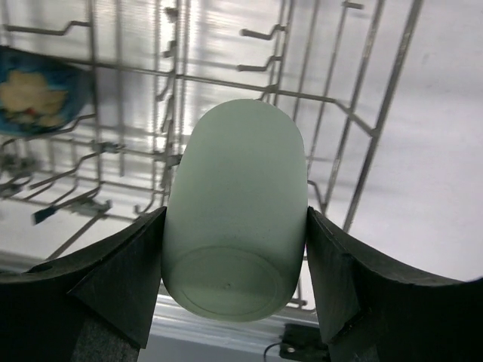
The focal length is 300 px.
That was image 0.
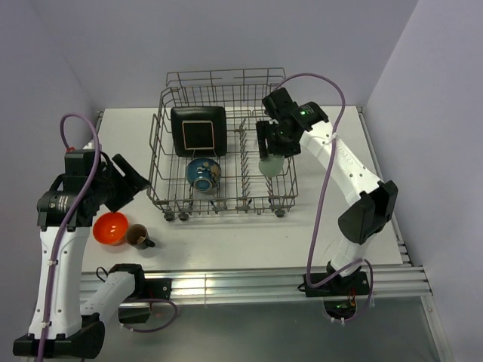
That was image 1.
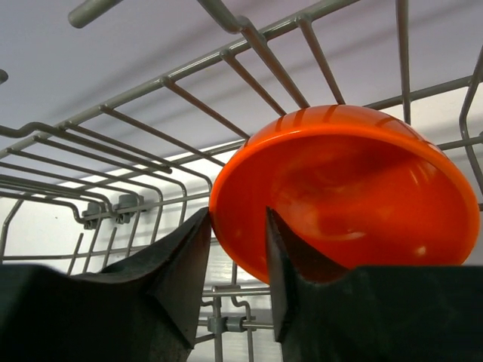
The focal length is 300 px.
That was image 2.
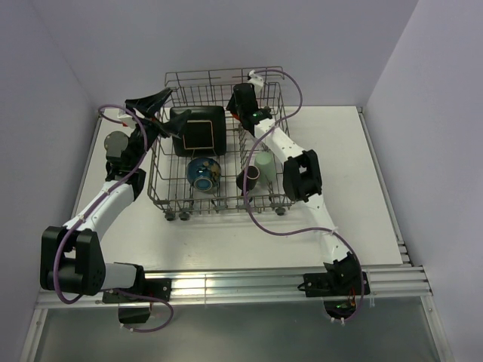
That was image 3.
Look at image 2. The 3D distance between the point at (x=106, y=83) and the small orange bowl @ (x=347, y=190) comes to 7.2 inches.
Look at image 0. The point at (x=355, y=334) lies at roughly 3.2 inches from the camera.
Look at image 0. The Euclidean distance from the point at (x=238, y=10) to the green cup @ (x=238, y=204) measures 10.2 inches.
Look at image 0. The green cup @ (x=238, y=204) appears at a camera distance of 4.5 inches.
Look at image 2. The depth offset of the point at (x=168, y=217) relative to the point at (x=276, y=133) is 7.4 inches.
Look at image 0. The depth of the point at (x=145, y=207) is 15.8 inches.
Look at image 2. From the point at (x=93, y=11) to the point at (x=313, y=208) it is 5.4 inches.
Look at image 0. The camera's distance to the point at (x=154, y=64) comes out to 12.8 inches.
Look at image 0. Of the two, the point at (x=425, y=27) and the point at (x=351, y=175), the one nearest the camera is the point at (x=425, y=27).
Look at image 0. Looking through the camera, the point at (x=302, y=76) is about 12.5 inches away.
